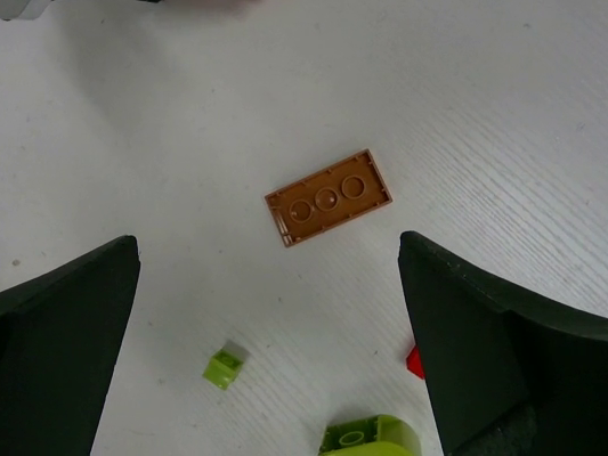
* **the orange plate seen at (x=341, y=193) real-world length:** 6 centimetres
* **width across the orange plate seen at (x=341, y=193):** 3 centimetres
